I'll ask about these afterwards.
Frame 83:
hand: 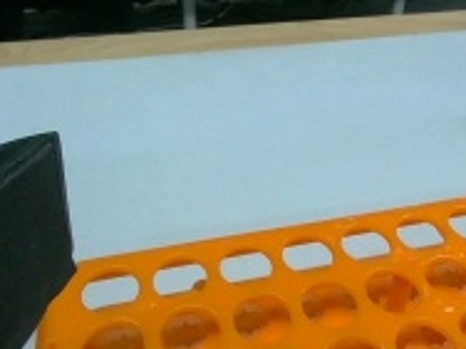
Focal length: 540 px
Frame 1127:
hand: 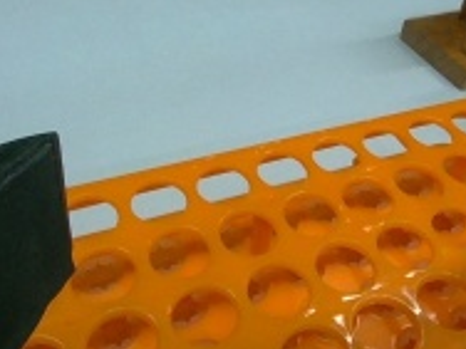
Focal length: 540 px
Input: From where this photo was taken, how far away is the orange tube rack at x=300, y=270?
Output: 16.3 centimetres
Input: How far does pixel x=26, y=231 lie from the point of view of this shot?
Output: 7.9 centimetres
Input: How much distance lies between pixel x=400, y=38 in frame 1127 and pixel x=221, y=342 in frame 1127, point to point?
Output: 28.7 centimetres
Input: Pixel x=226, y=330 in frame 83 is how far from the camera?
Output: 17.0 centimetres
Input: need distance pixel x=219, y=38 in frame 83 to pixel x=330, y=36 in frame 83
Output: 11.1 centimetres
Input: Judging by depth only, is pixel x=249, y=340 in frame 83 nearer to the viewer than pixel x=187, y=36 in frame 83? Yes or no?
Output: Yes
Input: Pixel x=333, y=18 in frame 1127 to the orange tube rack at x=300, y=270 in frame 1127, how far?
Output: 26.6 centimetres
